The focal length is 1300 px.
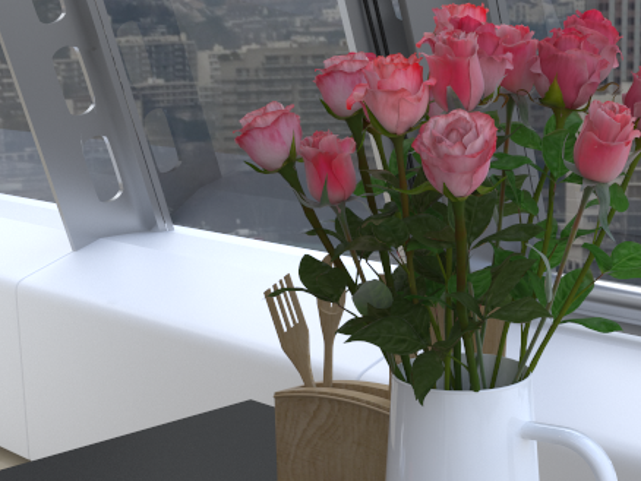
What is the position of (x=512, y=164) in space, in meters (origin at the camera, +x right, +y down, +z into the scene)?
(0.15, -0.06, 1.03)

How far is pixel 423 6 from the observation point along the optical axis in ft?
9.12

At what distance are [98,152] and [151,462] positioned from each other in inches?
110

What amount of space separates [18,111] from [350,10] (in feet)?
7.45

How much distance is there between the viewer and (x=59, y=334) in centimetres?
388

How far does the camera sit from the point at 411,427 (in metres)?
1.07

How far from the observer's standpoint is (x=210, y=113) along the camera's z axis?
3833 millimetres

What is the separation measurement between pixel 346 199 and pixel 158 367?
252cm

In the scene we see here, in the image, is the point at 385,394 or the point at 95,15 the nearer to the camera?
the point at 385,394

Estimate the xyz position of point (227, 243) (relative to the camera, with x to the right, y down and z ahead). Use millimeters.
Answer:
(-288, 10, 4049)

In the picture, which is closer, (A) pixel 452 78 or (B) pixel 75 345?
(A) pixel 452 78

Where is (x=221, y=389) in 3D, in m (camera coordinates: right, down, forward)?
(-0.25, 0.38, 3.29)

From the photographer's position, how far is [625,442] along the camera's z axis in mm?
2393

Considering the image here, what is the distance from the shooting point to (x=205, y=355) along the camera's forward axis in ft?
10.9

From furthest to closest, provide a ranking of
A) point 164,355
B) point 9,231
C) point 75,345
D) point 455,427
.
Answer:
point 9,231
point 75,345
point 164,355
point 455,427

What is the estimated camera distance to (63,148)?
4.08 metres

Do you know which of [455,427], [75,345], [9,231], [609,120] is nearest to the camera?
[609,120]

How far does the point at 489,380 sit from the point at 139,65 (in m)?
3.00

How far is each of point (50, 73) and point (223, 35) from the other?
26.9 inches

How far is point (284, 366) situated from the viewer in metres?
3.09

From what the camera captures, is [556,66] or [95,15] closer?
[556,66]

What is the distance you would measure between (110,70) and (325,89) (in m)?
3.09

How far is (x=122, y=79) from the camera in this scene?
13.5 feet
